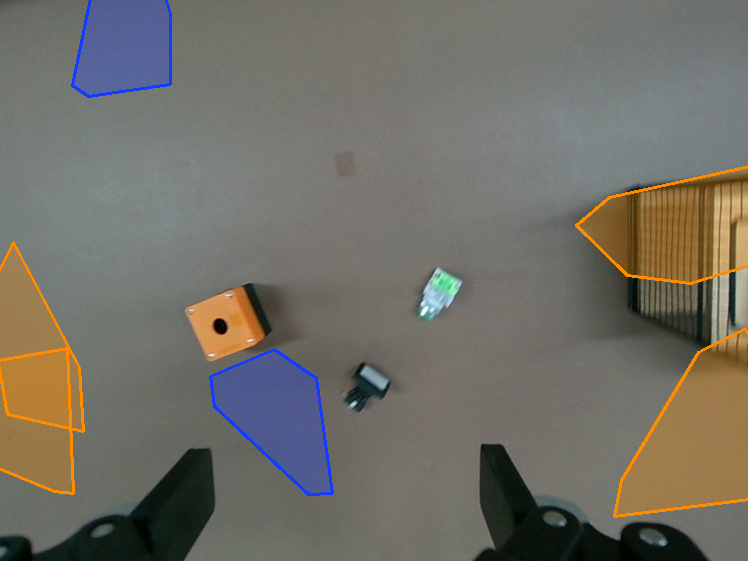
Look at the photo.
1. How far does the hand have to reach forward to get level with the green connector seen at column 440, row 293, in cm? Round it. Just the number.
42
